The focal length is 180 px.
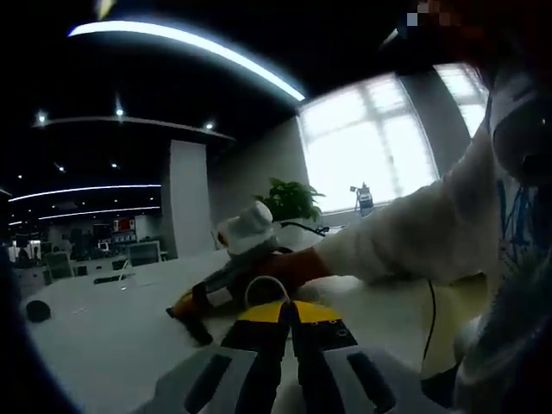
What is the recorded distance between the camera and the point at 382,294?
0.662 ft

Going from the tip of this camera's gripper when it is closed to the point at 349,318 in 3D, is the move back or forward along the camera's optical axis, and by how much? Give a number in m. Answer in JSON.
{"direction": "forward", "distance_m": 0.044}

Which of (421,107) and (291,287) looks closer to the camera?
(291,287)

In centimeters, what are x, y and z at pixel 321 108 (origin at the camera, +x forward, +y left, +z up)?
(218.3, -51.2, 150.8)

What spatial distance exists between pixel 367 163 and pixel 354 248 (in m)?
2.026

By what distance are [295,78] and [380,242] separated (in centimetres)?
258.4

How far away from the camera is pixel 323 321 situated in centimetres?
8.3

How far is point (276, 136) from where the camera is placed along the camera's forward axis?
8.800ft

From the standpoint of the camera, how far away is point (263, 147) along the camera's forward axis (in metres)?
2.849

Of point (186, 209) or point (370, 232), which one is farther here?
point (186, 209)

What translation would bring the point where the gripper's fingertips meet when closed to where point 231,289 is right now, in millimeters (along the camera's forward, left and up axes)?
(90, 65, -42)

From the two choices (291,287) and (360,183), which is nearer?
(291,287)

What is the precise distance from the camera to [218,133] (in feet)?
8.903

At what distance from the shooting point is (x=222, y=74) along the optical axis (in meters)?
1.655

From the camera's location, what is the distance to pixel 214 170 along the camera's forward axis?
144.58 inches

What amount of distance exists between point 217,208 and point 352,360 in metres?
3.815

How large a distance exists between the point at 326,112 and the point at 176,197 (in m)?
2.433

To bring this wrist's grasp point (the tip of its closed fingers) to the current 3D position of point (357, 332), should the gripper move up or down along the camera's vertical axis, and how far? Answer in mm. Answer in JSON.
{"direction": "down", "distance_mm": 60}

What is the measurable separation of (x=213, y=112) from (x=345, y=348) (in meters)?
3.029

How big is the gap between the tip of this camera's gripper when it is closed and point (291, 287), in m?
0.151

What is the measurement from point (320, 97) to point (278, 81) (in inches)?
30.32

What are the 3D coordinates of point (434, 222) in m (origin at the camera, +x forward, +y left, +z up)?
(0.168, -0.183, -0.006)

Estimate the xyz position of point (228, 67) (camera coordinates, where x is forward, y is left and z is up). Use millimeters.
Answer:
(1564, 672, 1783)

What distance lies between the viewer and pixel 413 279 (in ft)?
0.695

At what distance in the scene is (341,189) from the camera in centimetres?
217.6

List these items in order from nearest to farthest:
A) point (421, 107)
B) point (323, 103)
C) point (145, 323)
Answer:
point (145, 323), point (421, 107), point (323, 103)

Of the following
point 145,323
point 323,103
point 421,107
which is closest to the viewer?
point 145,323
